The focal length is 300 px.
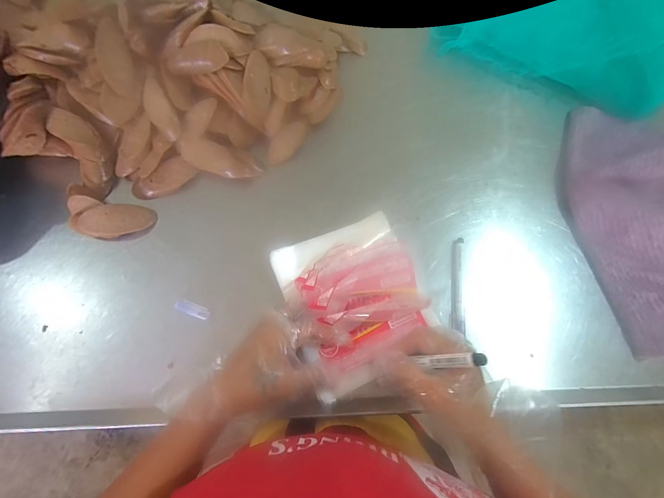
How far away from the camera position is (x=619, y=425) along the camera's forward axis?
113.9 centimetres

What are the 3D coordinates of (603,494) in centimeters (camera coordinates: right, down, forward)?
(96.0, 86.8, 107.5)

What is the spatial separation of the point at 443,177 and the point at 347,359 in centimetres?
29.7

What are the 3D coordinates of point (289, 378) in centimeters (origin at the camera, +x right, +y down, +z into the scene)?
(-4.0, 12.3, 28.9)

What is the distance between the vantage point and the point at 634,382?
35.6cm

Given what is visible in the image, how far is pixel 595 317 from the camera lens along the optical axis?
38.9 centimetres

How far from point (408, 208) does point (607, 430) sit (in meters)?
1.360

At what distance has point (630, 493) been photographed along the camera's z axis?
3.563 ft

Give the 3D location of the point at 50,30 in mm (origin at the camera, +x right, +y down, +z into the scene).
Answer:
(-404, -313, 436)

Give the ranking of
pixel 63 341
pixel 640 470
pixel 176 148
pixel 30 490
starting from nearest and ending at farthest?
pixel 63 341 < pixel 176 148 < pixel 30 490 < pixel 640 470

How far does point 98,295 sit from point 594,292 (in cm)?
64.0

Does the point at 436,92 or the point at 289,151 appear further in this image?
the point at 436,92

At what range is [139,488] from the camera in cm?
23.8

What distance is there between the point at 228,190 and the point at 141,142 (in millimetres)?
142

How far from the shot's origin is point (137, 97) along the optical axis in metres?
0.431

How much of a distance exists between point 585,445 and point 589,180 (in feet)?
3.885

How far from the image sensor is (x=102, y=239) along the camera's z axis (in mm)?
410

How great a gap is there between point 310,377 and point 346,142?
1.123 feet

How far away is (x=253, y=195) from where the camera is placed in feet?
1.439

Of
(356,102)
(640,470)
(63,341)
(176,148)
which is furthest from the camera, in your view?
(640,470)

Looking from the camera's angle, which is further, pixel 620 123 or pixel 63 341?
pixel 620 123

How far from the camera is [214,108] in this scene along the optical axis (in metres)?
0.424

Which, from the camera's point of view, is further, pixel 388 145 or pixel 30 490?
pixel 30 490
